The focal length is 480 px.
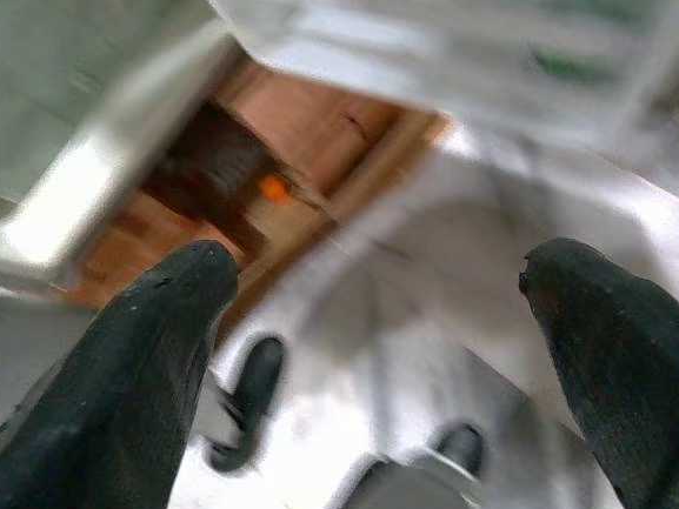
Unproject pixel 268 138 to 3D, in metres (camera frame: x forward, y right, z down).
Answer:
(0.530, -0.079, -0.131)

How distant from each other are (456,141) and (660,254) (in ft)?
1.022

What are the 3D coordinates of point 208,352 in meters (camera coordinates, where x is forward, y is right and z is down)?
(0.089, -0.024, 0.018)

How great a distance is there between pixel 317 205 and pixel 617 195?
1.360 ft

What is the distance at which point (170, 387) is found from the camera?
0.072 meters

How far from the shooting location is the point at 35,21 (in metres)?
0.490

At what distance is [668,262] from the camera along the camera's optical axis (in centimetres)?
59.7

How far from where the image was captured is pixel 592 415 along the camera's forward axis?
0.079 meters

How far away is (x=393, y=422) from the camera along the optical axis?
0.661 m

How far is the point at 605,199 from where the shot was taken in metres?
0.632

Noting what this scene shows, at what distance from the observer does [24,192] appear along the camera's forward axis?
1.840 feet

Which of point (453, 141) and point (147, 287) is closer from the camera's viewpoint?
point (147, 287)

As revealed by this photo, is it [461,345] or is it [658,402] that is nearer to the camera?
[658,402]

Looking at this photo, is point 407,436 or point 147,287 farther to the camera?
point 407,436

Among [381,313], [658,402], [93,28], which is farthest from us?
[381,313]

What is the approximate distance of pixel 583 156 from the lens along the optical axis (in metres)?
0.650

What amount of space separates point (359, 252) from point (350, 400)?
0.213 metres

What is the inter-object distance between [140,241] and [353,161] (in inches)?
12.89

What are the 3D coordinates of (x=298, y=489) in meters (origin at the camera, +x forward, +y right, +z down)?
(0.678, -0.058, 0.330)

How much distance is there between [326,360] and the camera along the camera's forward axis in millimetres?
699

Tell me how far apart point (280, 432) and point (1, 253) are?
42.4 cm

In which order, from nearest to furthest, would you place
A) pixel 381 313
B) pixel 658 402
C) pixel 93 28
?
pixel 658 402 < pixel 93 28 < pixel 381 313

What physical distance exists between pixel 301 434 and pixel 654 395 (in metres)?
0.679
